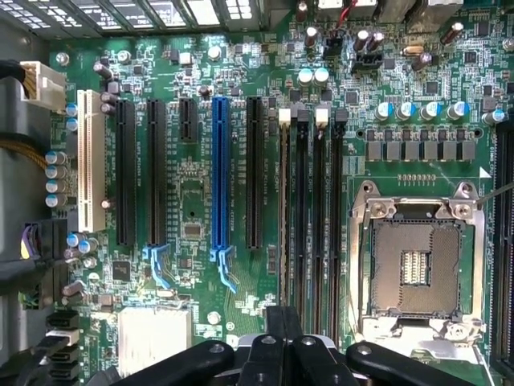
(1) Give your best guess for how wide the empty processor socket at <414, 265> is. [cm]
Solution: About 4.8 cm.
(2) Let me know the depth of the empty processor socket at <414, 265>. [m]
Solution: Depth: 0.187 m.
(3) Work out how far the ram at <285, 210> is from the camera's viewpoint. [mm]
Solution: About 192 mm from the camera.
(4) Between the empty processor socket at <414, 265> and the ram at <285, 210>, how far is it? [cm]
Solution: Straight line: 8.4 cm.
